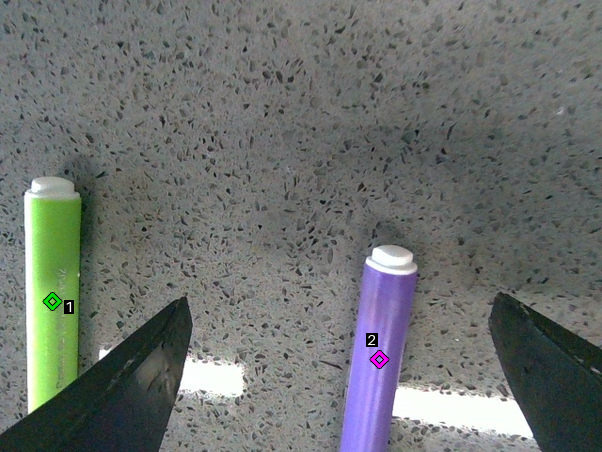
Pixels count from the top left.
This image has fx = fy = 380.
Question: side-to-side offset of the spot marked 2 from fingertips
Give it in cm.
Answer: right by 1.5

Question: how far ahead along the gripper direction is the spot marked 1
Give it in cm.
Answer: 2.1

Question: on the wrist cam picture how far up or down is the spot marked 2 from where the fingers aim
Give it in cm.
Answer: down by 2.0

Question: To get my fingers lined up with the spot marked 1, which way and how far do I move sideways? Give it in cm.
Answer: left by 9.4

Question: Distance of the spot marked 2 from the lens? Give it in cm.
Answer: 11.3

